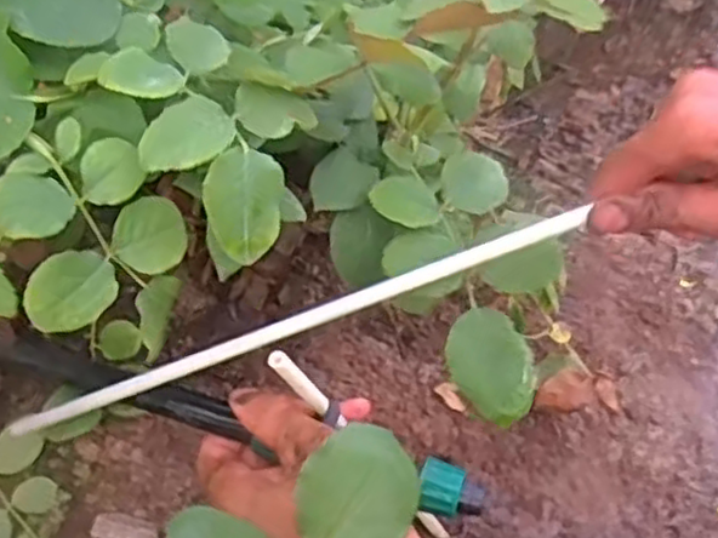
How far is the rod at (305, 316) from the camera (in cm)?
41.7
